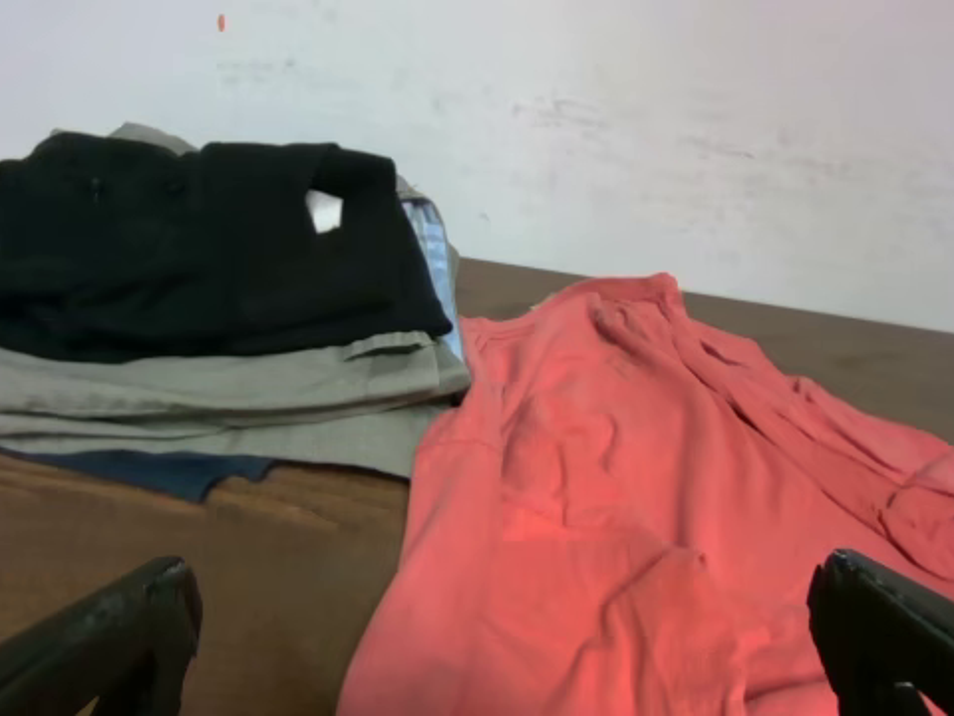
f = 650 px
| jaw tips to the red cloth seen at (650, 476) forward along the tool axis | 24 cm |
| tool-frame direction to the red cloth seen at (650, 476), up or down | down |
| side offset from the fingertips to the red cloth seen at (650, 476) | 8 cm right |
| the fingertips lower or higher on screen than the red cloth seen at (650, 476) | lower |
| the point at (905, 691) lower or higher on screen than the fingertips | lower |
